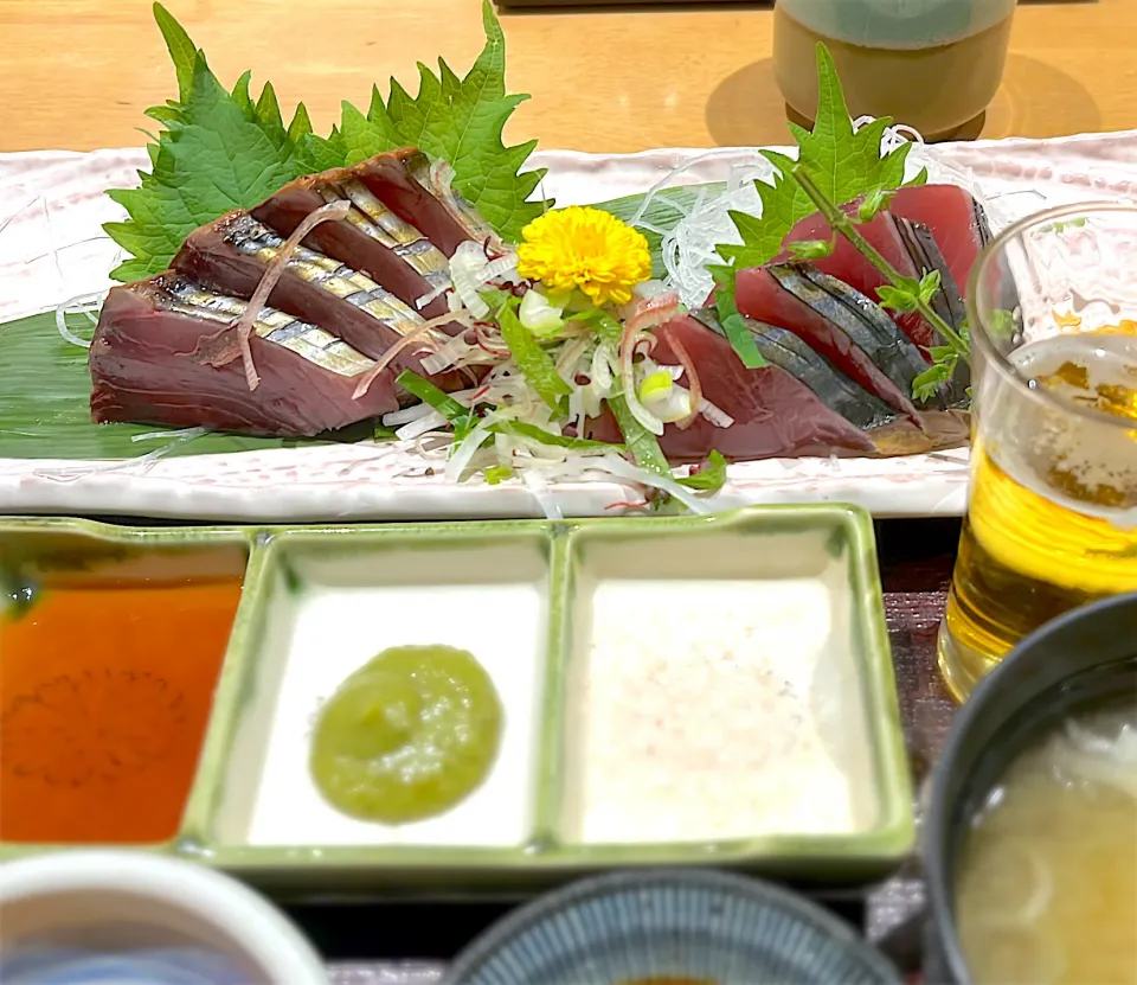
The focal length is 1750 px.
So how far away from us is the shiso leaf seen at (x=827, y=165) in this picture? It's roughly 388 mm from the lens.
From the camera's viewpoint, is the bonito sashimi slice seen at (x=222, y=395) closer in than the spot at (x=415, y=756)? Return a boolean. false
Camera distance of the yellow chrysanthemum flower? Its depth is about 376 mm.
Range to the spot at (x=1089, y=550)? About 310 mm from the camera.
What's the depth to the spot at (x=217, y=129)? Around 419 mm.
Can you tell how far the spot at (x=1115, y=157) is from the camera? The spot at (x=1115, y=157) sits about 439 mm away.
